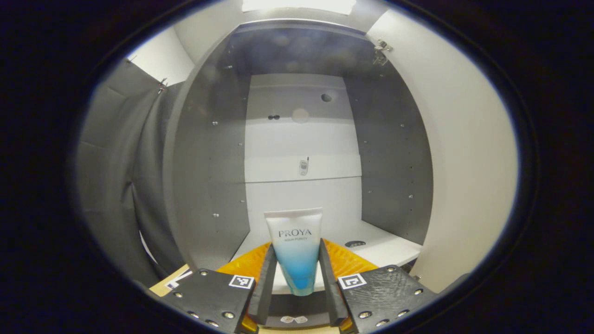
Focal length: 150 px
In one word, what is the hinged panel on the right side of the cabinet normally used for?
Closing

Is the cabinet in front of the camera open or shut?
Open

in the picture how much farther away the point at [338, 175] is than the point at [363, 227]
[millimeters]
92

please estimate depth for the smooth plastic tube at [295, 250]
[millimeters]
109

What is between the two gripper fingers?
A white and blue tube

